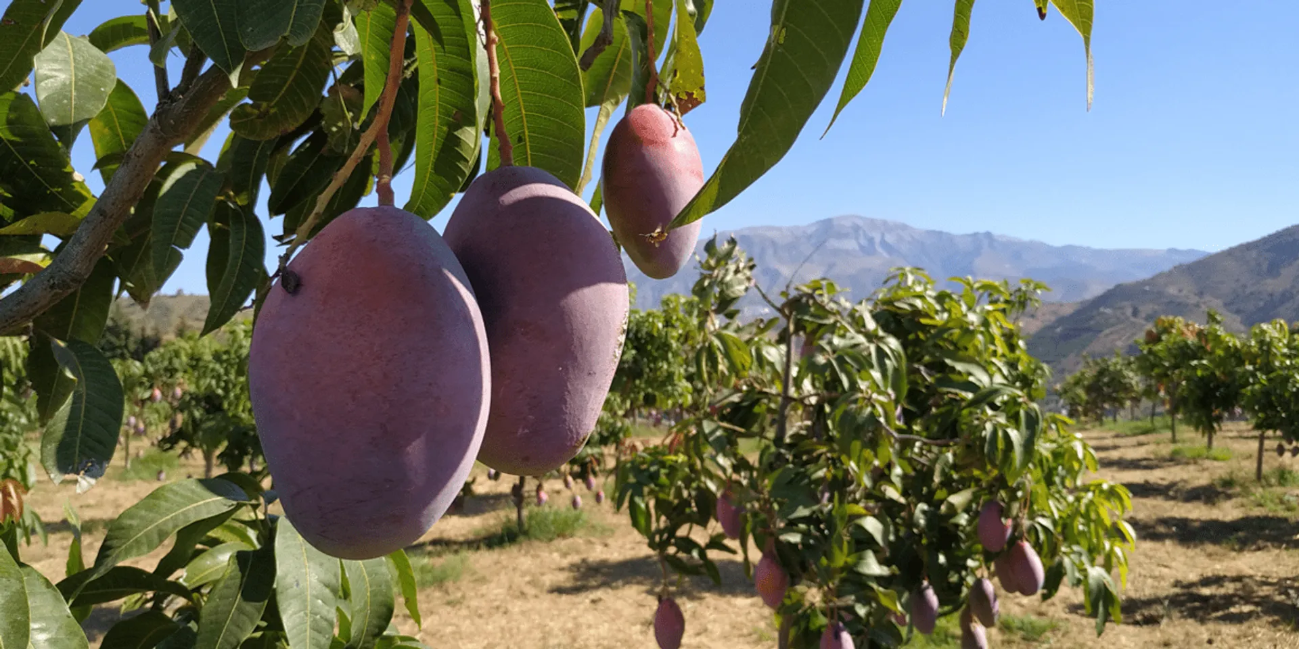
the leaf with holes at (83, 414) observed depth - 25 inches
distance from camera to the mango at (371, 383) - 15 inches
the spot at (609, 48) → the mango leaf at (164, 518) length - 17 inches
direct distance the leaf with holes at (83, 414)–the mango at (371, 383) - 13 inches
